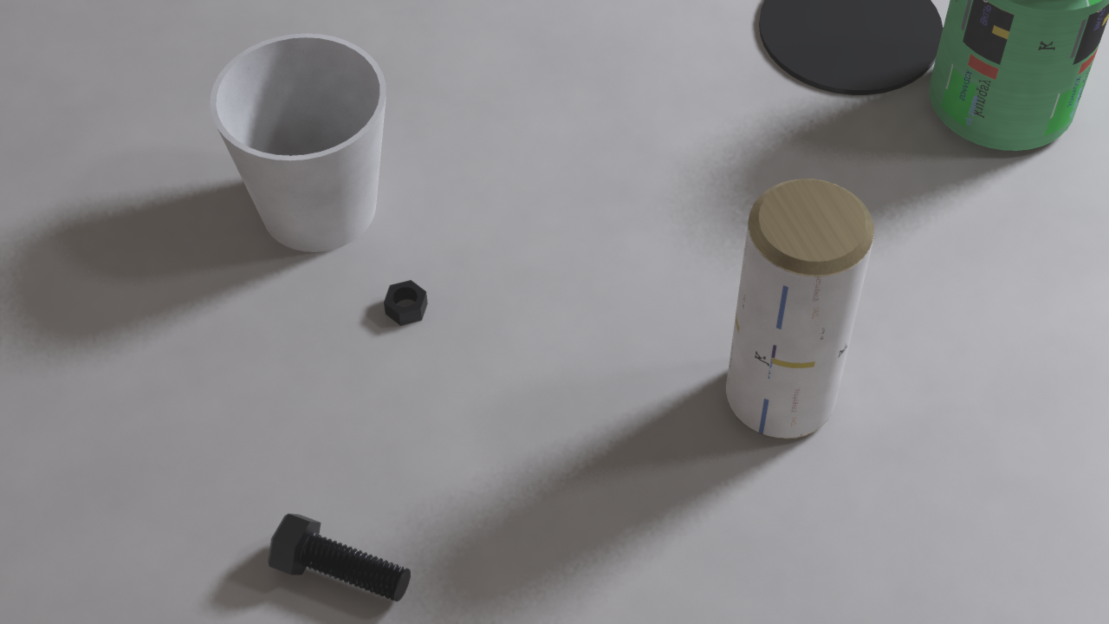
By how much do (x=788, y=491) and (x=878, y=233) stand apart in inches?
6.56

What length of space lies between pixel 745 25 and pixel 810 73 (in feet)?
0.18

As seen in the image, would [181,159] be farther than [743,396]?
Yes

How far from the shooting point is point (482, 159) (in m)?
0.91

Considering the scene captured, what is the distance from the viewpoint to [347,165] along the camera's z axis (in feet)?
2.67

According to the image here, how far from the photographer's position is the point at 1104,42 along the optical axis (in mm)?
957

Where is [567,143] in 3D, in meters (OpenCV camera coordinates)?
(0.007, -0.092, 0.914)

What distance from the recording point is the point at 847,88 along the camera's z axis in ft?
3.06

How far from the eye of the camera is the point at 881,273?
858 millimetres

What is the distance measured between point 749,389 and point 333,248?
0.24 metres

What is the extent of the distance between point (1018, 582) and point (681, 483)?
15.8 centimetres

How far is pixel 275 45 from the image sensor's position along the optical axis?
0.84 m

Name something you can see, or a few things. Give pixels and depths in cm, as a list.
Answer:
- nut [405, 294]: 84.7 cm
- bolt [333, 558]: 74.2 cm

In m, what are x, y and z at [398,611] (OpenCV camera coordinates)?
(-0.070, 0.133, 0.746)

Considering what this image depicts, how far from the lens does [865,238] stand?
70.1 centimetres

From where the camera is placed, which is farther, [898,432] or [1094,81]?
[1094,81]

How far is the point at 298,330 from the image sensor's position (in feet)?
2.75

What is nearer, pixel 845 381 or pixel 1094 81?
pixel 845 381
